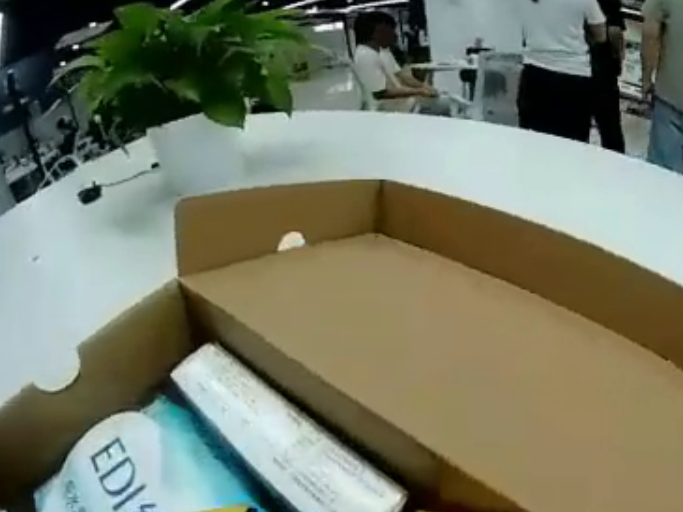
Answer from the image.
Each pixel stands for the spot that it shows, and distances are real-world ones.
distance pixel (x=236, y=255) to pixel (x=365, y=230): 103 mm
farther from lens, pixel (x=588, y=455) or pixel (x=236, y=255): pixel (x=236, y=255)
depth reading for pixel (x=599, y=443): 91 mm
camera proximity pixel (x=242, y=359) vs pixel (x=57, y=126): pixel (x=242, y=359)
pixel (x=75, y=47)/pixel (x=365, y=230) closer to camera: pixel (x=365, y=230)
